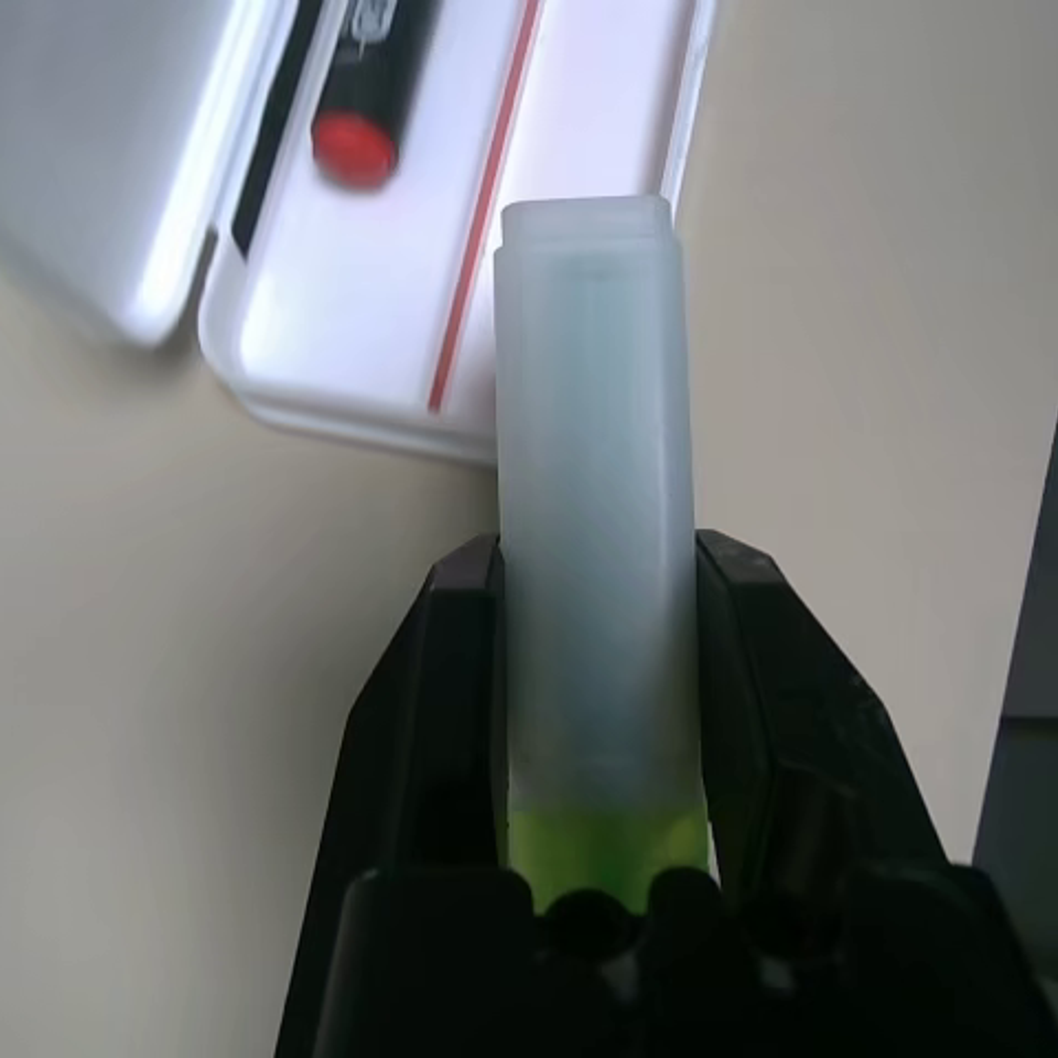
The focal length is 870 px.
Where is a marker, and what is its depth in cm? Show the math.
Pixel: (371, 82)
Edge pixels: (329, 77), (412, 99)
Apparent size = sqrt((412 - 329)^2 + (99 - 77)^2) = 86 px
True size: about 1.8 cm
Distance from the camera = focal length * true size / apparent size = 870 * 1.8 / 86 = 18.2 cm
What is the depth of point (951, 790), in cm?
16.4
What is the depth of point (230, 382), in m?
0.176
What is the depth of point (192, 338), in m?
0.183
